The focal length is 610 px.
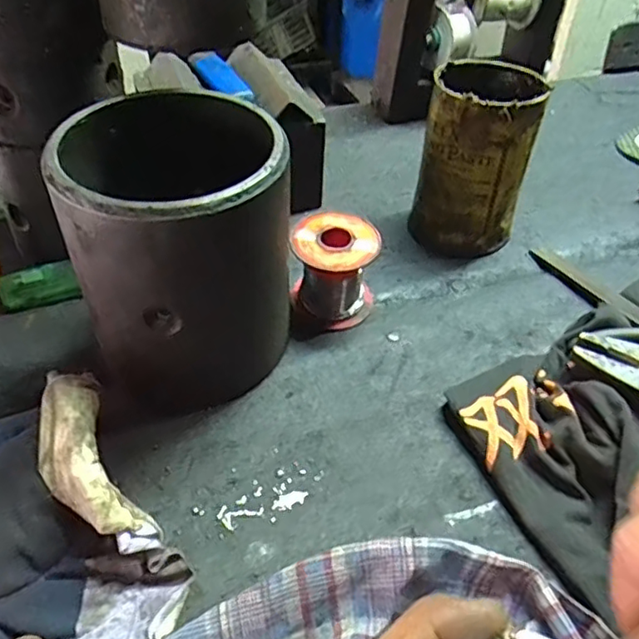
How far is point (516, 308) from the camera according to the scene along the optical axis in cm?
40.6

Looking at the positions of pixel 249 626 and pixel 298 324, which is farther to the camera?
pixel 298 324

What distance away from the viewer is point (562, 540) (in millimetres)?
281

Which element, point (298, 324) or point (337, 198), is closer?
point (298, 324)

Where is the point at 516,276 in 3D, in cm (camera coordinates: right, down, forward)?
(14.0, -3.1, 43.3)

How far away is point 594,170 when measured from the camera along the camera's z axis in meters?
0.55

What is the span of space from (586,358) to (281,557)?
0.20 m

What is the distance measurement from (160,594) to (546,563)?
176mm

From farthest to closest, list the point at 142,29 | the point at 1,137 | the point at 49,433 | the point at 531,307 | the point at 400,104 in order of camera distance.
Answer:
the point at 400,104 > the point at 531,307 > the point at 1,137 > the point at 142,29 > the point at 49,433

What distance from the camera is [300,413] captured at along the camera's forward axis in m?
0.34

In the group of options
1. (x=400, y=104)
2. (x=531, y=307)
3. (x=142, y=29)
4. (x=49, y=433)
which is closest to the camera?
(x=49, y=433)

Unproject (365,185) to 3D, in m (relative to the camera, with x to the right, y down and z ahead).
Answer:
(0.039, -0.114, 0.515)

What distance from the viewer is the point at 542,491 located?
30.1cm

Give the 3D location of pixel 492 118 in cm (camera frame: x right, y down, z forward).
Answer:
(10.5, -12.2, 36.9)

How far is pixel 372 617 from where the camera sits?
247 millimetres

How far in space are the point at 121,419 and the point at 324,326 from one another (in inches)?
5.33

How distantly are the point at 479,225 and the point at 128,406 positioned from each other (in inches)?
10.26

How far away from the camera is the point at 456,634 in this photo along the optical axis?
174 millimetres

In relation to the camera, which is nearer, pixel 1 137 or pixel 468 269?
pixel 1 137

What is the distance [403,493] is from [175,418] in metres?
0.13

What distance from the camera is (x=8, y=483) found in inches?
10.78

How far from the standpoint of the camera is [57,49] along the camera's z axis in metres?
0.33

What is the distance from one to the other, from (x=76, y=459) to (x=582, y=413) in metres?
0.25
